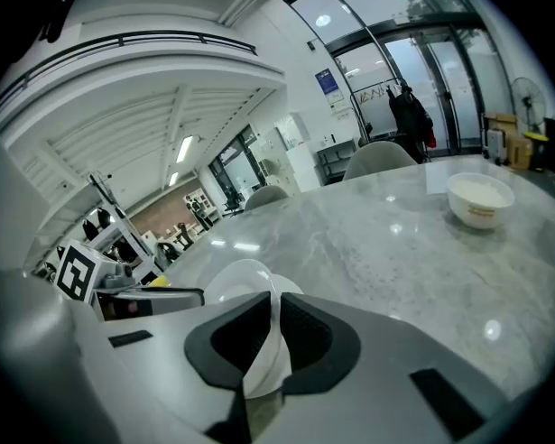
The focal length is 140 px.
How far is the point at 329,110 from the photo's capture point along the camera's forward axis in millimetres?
2061

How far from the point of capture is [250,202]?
0.685 m

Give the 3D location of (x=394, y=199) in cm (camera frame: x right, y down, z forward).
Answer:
(22.5, -4.4, 21.3)

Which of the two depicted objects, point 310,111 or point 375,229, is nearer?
point 375,229

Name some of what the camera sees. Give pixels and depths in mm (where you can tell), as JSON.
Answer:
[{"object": "plate", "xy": [240, 274], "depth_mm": 143}, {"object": "small white bowl", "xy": [478, 199]}]

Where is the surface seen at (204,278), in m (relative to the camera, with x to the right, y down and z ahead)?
(-0.178, 0.137, 0.292)

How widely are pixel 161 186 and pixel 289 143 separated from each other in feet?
14.970

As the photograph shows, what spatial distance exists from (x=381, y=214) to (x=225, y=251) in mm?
382

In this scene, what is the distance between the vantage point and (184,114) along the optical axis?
6.094ft

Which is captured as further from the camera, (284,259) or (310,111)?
(310,111)

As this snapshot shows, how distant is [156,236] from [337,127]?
603.0cm

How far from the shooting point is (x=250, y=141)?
3.679 m

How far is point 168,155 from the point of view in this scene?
98.16 inches

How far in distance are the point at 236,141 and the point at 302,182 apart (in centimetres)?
273.8

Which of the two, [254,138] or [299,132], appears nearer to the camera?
[299,132]

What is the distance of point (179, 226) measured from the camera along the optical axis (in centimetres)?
342.1

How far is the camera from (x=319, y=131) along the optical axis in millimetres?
2405

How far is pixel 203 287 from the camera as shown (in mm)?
259
